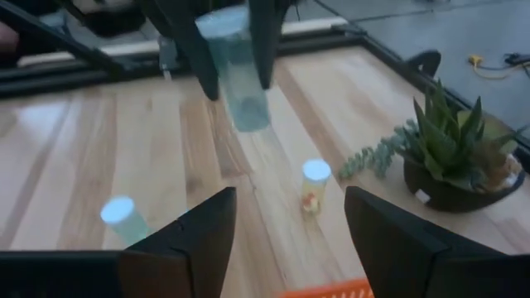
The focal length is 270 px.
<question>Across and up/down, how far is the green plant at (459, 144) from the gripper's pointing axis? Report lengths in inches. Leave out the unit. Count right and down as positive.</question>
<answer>[6.2, 0.8]</answer>
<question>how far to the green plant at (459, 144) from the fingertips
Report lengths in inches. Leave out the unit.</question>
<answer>7.9</answer>
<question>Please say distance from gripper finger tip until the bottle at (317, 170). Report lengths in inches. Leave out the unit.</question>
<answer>5.9</answer>
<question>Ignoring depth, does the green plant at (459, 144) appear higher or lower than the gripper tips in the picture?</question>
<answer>higher</answer>
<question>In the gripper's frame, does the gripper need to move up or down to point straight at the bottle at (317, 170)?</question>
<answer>down</answer>
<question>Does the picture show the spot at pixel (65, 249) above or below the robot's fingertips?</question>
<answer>below</answer>
